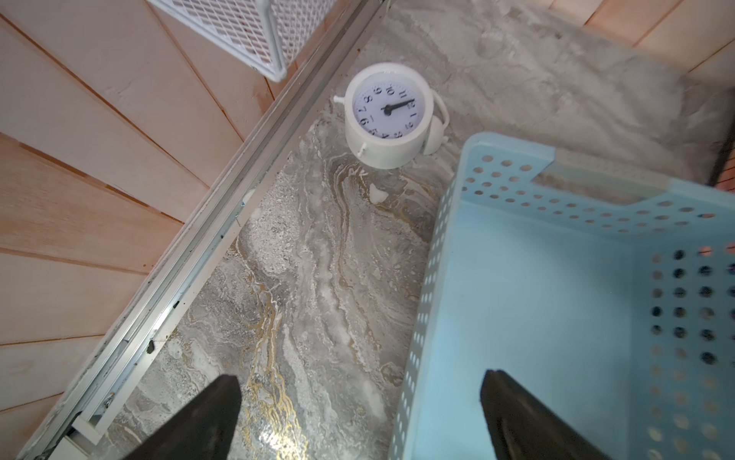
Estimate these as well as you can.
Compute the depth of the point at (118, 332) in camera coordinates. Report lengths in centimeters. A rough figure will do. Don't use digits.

Twenty-eight centimetres

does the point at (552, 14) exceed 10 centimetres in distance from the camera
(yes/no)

Yes

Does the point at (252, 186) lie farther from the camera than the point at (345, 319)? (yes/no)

Yes

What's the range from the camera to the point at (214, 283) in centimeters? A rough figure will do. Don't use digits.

Twenty-five centimetres

